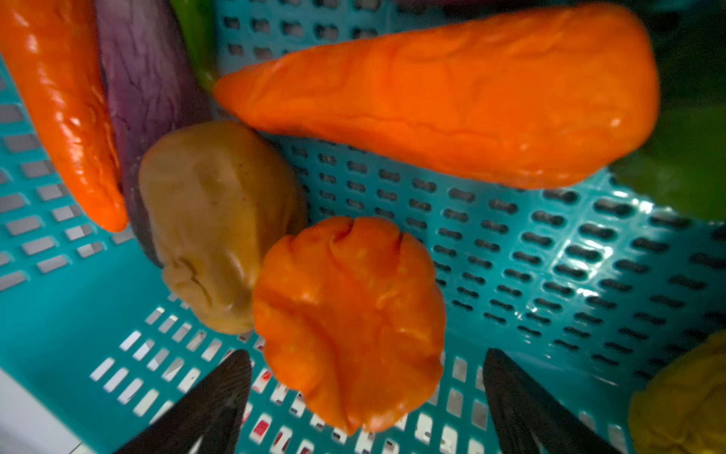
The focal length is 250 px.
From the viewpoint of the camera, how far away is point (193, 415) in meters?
0.07

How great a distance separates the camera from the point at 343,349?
0.07 m

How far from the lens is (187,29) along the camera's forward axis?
10.0 cm

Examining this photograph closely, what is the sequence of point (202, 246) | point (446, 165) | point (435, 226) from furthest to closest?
1. point (435, 226)
2. point (202, 246)
3. point (446, 165)

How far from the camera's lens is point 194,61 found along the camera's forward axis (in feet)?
0.36

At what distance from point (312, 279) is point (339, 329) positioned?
1.7cm

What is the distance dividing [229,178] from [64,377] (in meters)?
0.13

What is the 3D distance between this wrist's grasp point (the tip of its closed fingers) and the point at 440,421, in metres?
0.05

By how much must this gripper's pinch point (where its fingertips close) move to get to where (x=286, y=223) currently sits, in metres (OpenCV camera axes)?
(-0.033, -0.049, 0.013)

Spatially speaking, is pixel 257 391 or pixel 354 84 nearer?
pixel 354 84

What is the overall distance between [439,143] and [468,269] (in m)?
0.07

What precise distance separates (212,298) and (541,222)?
12.8cm

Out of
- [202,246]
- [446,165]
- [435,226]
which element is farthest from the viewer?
[435,226]

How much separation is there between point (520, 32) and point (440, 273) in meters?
0.09

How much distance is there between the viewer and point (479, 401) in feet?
0.37

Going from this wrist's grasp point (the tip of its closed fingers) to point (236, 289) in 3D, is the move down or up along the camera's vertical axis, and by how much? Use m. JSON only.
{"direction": "up", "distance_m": 0.025}

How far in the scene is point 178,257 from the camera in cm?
9.3

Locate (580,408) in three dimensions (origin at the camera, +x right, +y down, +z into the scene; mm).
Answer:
(93, 77, 110)

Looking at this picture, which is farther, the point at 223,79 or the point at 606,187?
the point at 223,79

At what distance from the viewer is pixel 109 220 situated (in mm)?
125

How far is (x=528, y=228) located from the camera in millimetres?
96

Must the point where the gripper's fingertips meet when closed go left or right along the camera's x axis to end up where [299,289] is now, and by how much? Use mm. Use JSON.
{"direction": "left", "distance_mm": 20}

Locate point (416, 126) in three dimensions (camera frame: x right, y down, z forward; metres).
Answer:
(0.013, -0.022, 0.064)

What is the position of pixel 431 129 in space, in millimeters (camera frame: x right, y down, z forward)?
(16, -20, 62)

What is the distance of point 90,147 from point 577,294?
204 mm

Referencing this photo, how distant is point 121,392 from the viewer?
0.382 feet

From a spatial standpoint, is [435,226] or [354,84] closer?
[354,84]
